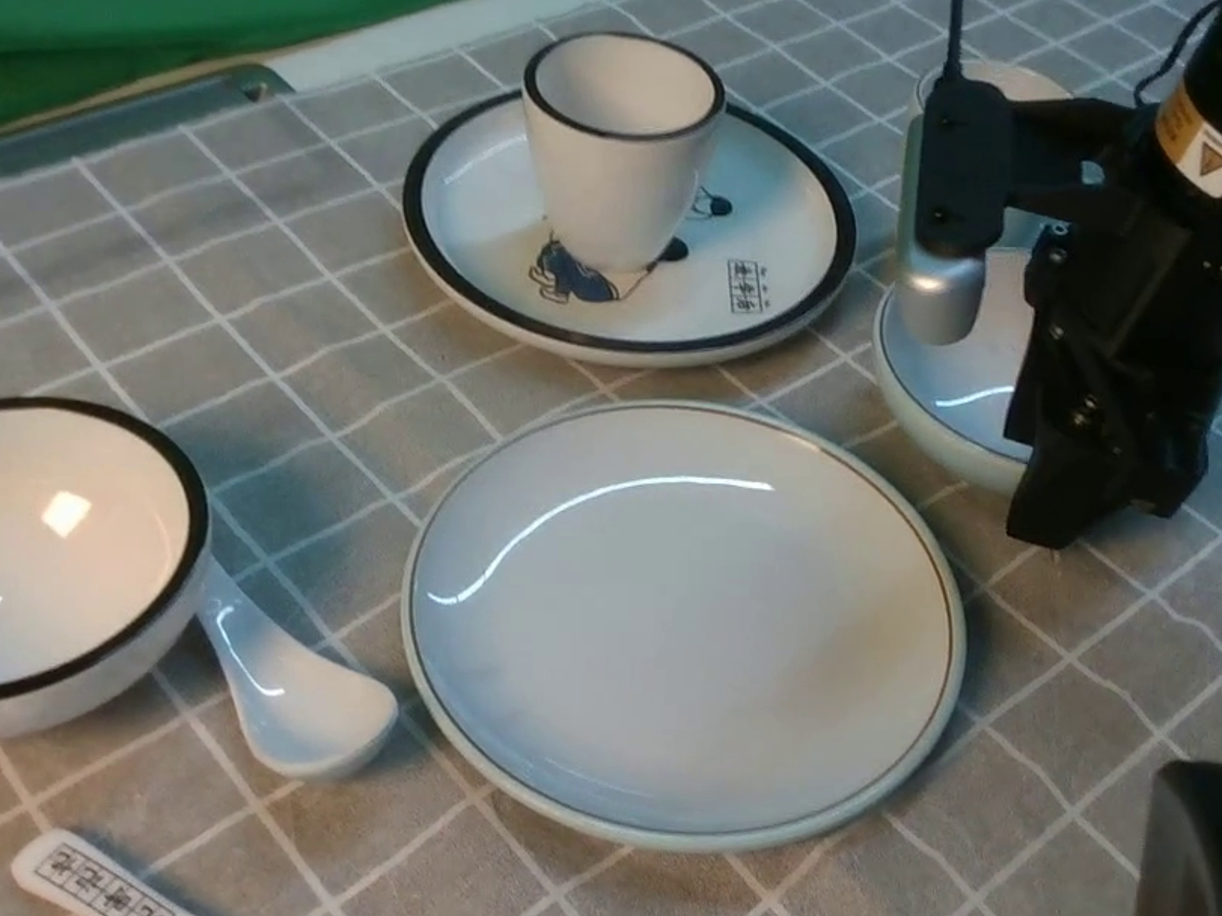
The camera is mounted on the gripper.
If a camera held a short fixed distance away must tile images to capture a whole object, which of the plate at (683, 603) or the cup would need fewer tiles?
the cup
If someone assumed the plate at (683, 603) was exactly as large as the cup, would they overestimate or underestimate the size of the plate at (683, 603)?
underestimate
